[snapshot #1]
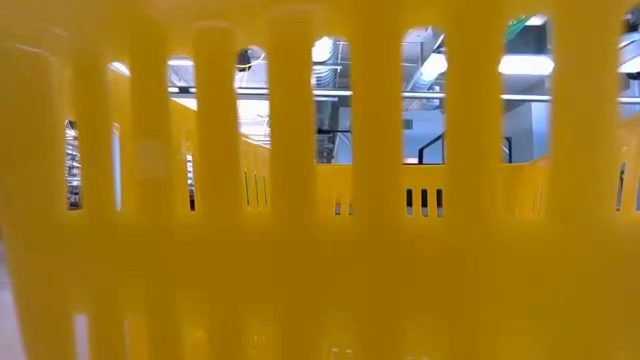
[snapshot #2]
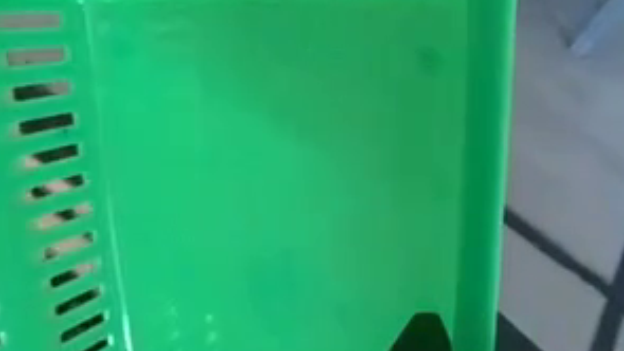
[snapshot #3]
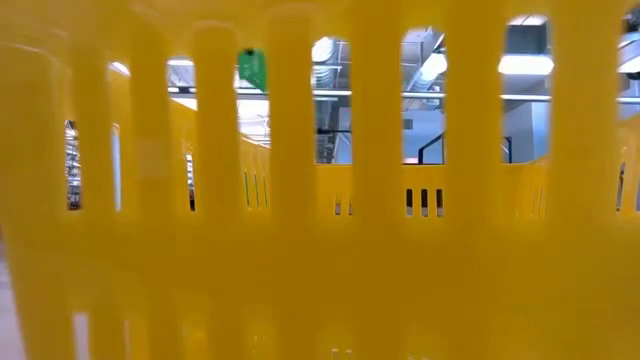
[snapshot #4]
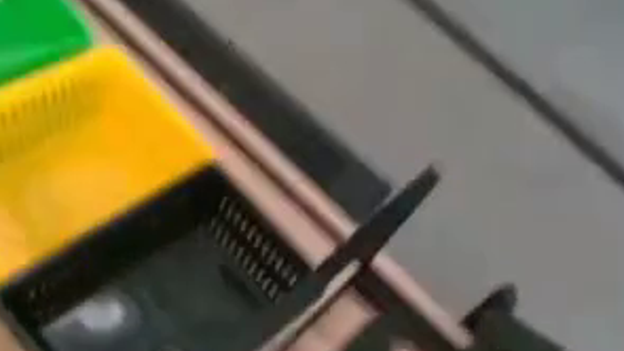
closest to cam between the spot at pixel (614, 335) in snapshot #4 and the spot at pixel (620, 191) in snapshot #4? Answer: The spot at pixel (614, 335) in snapshot #4
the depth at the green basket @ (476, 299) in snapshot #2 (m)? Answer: Approx. 0.08 metres
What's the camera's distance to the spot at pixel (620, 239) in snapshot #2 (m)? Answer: Approx. 2.21 metres
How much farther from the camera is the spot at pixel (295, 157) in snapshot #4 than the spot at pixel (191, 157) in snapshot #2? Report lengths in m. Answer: 0.78 metres
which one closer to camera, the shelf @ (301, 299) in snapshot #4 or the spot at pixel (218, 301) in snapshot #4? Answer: The shelf @ (301, 299) in snapshot #4
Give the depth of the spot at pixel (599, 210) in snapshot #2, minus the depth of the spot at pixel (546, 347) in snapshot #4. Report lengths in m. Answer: 2.19 metres
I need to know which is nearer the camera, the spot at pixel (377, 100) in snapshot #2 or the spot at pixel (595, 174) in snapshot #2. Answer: The spot at pixel (377, 100) in snapshot #2
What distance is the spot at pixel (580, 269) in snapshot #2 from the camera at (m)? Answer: Approx. 2.04 metres
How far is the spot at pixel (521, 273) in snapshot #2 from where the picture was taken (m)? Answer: Approx. 1.94 metres
